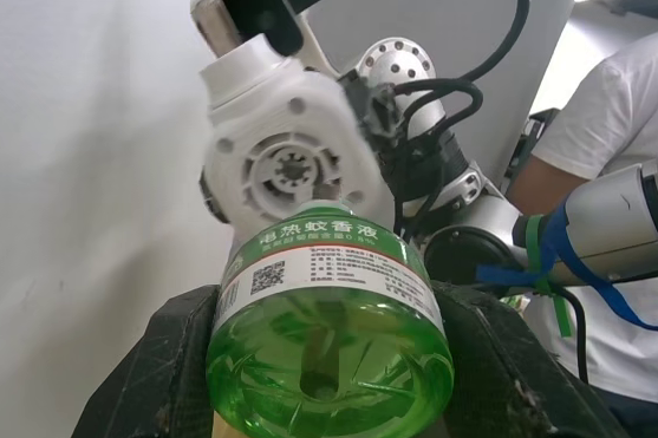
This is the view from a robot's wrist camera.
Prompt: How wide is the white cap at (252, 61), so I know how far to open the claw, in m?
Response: 0.014 meters.

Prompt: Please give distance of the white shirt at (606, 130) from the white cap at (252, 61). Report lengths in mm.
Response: 812 millimeters.

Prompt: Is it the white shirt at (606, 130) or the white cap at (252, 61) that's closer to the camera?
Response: The white cap.

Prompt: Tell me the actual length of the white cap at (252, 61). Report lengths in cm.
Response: 2.7 centimeters.

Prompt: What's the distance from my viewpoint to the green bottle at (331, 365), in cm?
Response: 7.9 centimeters.

